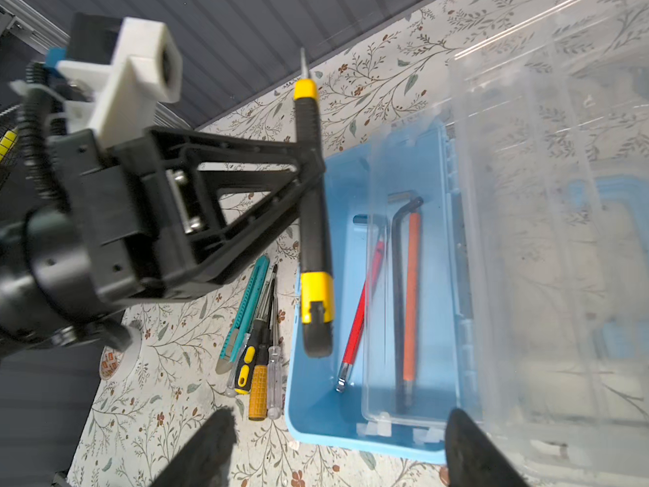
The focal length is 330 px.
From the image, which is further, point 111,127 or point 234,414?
point 234,414

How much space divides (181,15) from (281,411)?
2.162 feet

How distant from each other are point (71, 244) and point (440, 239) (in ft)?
0.961

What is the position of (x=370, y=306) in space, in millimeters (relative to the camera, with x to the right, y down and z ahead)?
(49, 63, 353)

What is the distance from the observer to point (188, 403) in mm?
485

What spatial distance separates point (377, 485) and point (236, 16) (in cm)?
69.6

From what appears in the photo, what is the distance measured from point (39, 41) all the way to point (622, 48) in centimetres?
95.0

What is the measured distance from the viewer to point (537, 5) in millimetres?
364

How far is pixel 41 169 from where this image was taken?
148 millimetres

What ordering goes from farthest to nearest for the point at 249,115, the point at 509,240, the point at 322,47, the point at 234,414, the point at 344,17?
the point at 249,115, the point at 322,47, the point at 344,17, the point at 234,414, the point at 509,240

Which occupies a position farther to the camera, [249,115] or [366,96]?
[249,115]

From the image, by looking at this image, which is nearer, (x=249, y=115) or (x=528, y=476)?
(x=528, y=476)

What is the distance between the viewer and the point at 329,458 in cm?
32.7

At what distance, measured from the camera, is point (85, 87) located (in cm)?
17.6

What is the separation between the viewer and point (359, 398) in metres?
0.326

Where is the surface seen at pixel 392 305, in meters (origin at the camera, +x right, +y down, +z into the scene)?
(0.070, 0.060, 0.340)

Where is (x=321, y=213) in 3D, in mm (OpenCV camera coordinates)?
(-1, -14, 173)

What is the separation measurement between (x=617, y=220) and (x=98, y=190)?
338 millimetres

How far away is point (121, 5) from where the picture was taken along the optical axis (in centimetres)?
62.3

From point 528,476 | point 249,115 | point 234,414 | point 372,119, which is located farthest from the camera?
point 249,115

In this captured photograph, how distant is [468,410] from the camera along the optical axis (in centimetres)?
20.9

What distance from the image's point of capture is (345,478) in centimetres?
31.0

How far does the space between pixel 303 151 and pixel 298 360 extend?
19.9 centimetres
